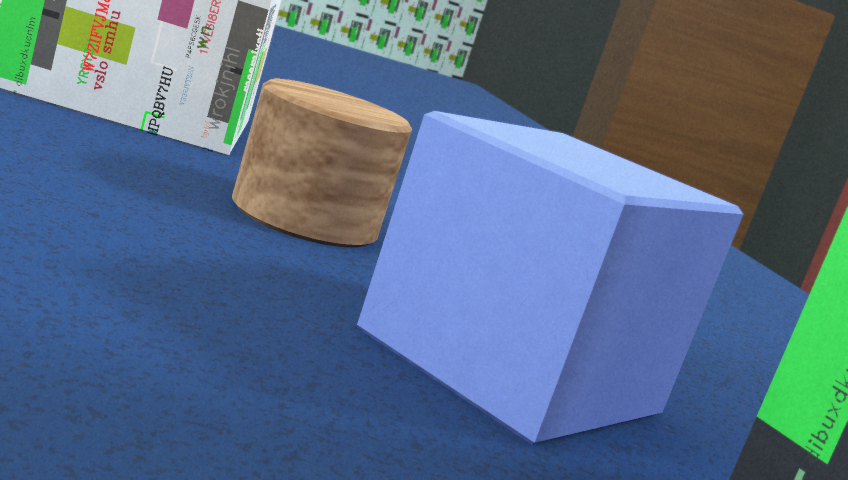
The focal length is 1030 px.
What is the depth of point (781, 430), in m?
0.16
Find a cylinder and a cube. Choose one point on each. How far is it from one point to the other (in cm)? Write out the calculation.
Cylinder: at (320, 164), depth ≈ 26.6 cm
Cube: at (544, 275), depth ≈ 18.9 cm
Offset across the image ≈ 5.6 cm
Depth offset = 26.6 - 18.9 = 7.7 cm
Distance = √(offset across the image² + depth offset²) = √(5.6² + 7.7²) = 9.5 cm
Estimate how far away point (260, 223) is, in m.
0.28
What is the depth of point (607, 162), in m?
0.22
